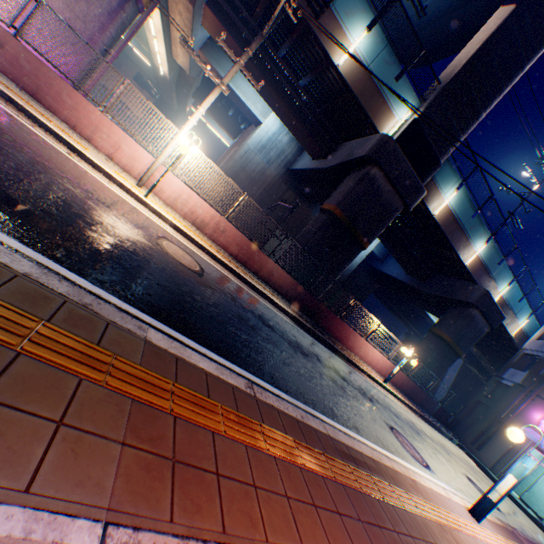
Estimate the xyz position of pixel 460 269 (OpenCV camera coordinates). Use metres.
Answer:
(14.19, -0.22, 20.50)

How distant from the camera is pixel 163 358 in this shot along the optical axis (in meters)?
2.41

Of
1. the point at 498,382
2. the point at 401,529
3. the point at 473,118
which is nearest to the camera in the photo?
the point at 401,529

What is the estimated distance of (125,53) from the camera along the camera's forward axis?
4125 centimetres

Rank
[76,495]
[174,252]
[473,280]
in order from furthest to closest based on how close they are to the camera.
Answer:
[473,280], [174,252], [76,495]

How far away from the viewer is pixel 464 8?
1948cm

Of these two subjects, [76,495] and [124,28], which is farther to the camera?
[124,28]

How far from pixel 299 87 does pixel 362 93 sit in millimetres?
3732

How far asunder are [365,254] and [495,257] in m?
10.1

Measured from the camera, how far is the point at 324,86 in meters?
14.1

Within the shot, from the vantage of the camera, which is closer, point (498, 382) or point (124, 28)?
point (124, 28)

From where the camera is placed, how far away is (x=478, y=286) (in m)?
19.6

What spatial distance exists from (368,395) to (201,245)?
25.0 ft

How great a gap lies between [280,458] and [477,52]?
19083 millimetres

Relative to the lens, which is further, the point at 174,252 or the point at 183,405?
the point at 174,252

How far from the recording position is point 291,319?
1066 cm

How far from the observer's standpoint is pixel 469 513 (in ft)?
18.2

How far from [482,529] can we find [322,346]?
20.9ft

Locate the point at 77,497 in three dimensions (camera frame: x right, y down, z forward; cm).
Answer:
(-84, 97, 117)

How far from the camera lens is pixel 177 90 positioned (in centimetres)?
2750

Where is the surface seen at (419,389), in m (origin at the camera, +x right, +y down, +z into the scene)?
(9.78, 7.81, 18.05)

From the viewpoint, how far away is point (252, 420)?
260 centimetres

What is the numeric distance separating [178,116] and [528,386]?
45.0 m
